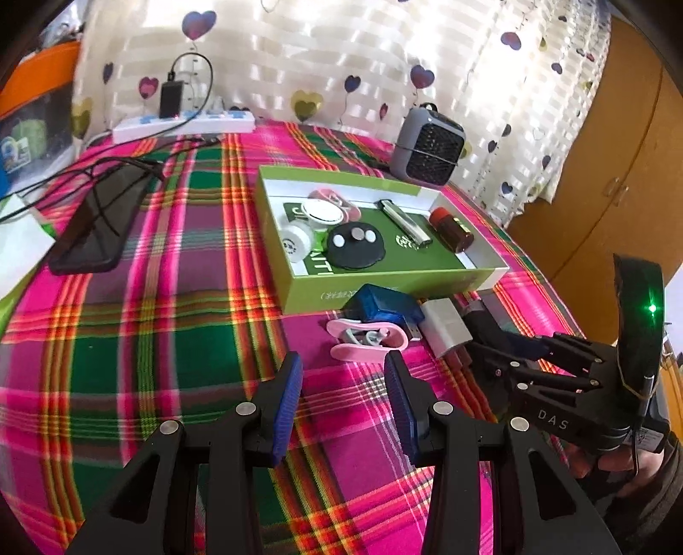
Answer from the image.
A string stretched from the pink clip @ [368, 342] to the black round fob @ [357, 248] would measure 83 mm.
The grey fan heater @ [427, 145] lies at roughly 340 mm from the camera.
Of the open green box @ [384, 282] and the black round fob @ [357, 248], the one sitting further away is the black round fob.
